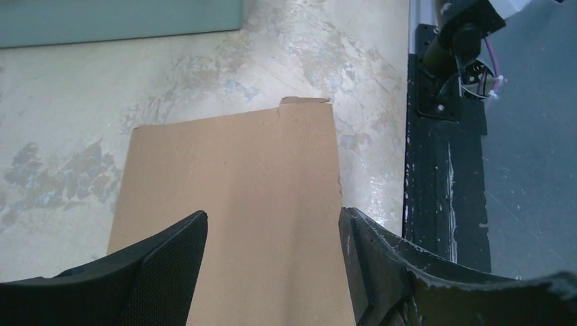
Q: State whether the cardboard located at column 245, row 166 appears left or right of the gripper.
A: Left, no doubt.
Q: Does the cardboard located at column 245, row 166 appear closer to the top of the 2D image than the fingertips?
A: Yes.
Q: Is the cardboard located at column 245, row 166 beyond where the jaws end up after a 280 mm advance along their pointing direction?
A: No.
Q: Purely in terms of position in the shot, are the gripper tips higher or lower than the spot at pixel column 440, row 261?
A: In the shot, the gripper tips appear higher than the spot at pixel column 440, row 261.
